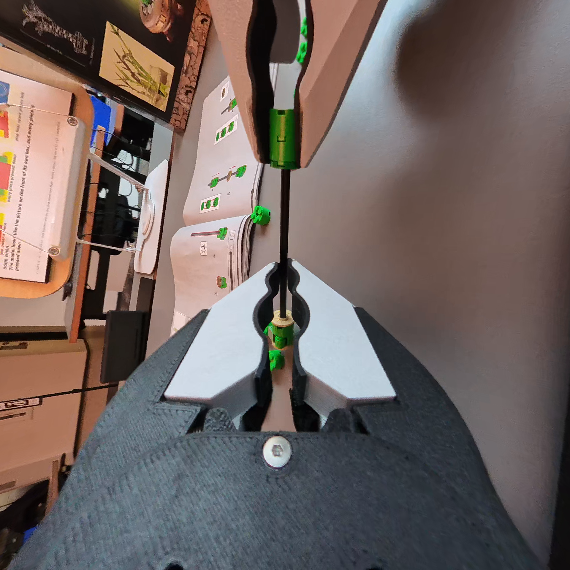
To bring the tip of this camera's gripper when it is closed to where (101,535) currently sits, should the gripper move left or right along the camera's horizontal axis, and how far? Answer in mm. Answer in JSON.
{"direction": "left", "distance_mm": 30}

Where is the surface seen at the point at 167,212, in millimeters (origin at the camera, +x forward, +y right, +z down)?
(436, -214, -132)

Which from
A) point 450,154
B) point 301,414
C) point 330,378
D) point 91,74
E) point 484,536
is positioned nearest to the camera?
point 484,536

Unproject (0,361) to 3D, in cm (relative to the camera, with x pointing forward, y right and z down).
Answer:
(497.6, -592.7, 158.4)

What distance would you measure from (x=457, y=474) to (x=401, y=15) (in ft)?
0.753

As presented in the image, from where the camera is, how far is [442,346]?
0.114 m

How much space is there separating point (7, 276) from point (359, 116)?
0.492 m

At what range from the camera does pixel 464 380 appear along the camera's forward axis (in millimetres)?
107

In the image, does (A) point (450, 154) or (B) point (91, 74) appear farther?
(B) point (91, 74)

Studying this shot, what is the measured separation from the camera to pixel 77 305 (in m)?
1.309

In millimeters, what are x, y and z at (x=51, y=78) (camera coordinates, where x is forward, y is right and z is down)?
(345, -337, -298)

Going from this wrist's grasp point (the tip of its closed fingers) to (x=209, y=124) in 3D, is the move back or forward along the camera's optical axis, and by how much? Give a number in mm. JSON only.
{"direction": "forward", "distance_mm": 186}

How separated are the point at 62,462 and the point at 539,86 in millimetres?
3441

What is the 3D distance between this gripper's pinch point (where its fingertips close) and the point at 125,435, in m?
0.114

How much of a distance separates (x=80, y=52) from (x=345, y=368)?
49.4 cm

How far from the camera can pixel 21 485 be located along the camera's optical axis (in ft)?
16.016

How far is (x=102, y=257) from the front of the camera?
1426mm

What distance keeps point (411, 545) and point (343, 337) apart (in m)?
0.050

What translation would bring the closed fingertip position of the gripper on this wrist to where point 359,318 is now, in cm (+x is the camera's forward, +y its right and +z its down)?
(-6.3, 2.9, 2.7)

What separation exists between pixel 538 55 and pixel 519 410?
0.147m

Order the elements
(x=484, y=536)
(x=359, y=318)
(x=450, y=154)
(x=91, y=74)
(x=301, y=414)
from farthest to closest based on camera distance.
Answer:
(x=91, y=74)
(x=301, y=414)
(x=450, y=154)
(x=359, y=318)
(x=484, y=536)

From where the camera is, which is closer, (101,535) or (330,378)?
(101,535)

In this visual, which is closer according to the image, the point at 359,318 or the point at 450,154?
the point at 359,318

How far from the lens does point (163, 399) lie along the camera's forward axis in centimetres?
6.4

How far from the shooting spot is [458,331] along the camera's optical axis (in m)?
0.111

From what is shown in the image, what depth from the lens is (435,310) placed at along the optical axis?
0.387ft

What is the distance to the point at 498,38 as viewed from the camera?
0.111 metres
